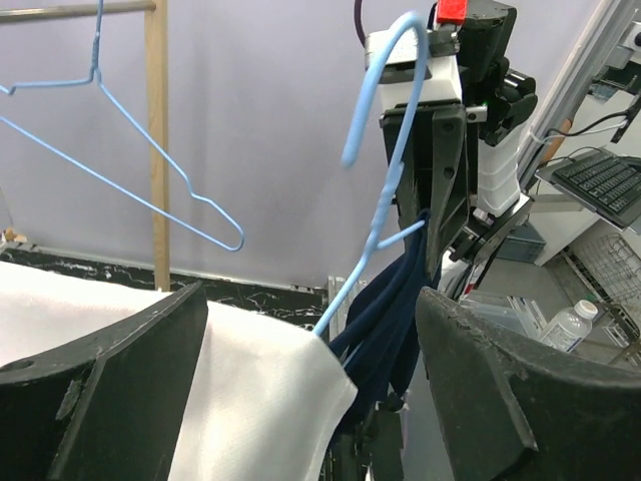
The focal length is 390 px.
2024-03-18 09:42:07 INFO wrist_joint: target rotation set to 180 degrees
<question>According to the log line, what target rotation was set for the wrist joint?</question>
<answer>180 degrees</answer>
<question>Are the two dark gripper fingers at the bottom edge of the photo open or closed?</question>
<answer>The gripper fingers are open, with a visible gap between them.</answer>
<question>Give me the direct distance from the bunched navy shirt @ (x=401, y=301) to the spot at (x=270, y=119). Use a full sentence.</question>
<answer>The segment joining the bunched navy shirt @ (x=401, y=301) and the spot at (x=270, y=119) has a length of 52.9 centimeters.</answer>
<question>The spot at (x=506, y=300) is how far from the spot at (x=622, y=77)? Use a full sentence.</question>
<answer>A string stretched from the spot at (x=622, y=77) to the spot at (x=506, y=300) would measure 252.0 centimeters.</answer>
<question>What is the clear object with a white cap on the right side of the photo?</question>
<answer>It is a plastic bottle.</answer>
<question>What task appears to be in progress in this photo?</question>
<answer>Putting clothing on a hanger</answer>
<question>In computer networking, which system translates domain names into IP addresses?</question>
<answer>The Domain Name System (DNS)</answer>
